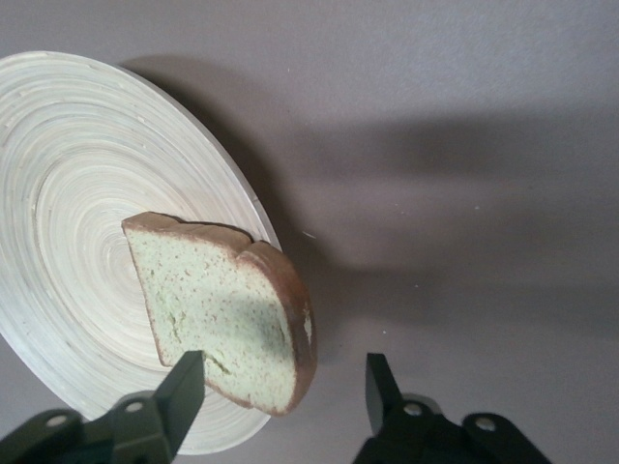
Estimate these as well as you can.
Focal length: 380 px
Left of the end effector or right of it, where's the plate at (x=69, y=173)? left
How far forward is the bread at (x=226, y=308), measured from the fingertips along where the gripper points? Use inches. 1.8 in
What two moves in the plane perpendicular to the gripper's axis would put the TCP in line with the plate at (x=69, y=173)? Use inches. left by 6.5 in, up by 3.6 in
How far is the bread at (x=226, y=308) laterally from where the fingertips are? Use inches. left by 1.4 in
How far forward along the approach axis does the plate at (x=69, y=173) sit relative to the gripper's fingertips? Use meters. 0.120 m
